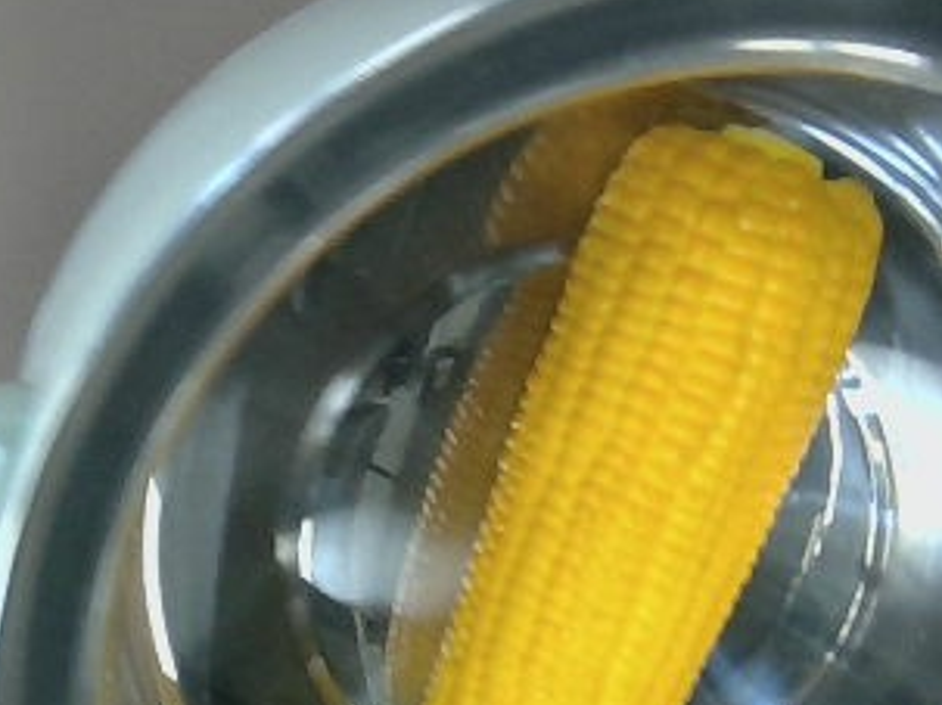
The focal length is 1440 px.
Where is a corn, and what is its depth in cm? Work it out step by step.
Pixel: (722, 271)
Opposite edges: (482, 521), (727, 620)
Size in the image = sqrt((727 - 482)**2 + (620 - 521)**2) = 264 px
True size ~ 4.6 cm
Depth = focal length * true size / size in the image = 1440 * 4.6 / 264 = 25.1 cm
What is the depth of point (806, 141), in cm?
24.5
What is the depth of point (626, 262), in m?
0.240
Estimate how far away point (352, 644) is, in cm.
30.4
